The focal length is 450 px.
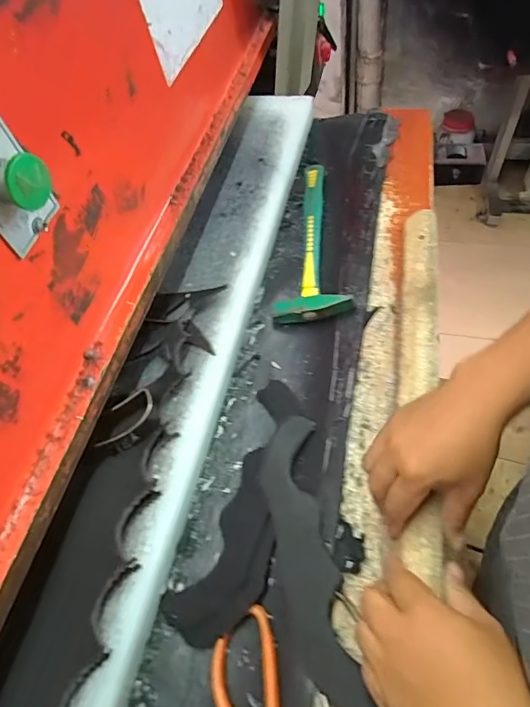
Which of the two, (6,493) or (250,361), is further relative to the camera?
(250,361)

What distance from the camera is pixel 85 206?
1.347ft

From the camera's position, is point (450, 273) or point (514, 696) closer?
point (514, 696)

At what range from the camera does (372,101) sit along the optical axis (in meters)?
1.851

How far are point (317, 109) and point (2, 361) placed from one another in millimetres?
1823

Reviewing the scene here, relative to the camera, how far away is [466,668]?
28.0 cm

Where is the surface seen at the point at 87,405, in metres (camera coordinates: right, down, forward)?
(-0.157, 0.042, 0.425)

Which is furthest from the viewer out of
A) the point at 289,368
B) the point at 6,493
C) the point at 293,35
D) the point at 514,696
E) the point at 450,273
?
the point at 450,273

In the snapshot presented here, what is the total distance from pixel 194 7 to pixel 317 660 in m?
0.711

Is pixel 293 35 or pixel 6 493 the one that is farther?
pixel 293 35

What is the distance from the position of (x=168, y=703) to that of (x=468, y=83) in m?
2.265

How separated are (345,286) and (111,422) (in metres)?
0.309

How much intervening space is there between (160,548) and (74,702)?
0.357 feet

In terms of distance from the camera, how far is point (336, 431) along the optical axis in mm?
466

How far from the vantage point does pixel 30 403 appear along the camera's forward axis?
0.389m

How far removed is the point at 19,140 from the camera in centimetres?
32.5

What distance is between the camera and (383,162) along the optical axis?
2.159 ft

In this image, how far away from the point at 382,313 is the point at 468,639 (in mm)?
326

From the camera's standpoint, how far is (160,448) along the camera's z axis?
46.6 centimetres

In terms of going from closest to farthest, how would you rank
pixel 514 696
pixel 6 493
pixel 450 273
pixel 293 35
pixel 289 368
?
pixel 514 696
pixel 6 493
pixel 289 368
pixel 293 35
pixel 450 273

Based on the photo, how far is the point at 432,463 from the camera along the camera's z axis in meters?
0.343

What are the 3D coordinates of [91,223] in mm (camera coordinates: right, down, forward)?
(-161, -125, 420)

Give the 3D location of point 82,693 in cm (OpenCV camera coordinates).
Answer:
(-13.0, 24.3, 37.6)
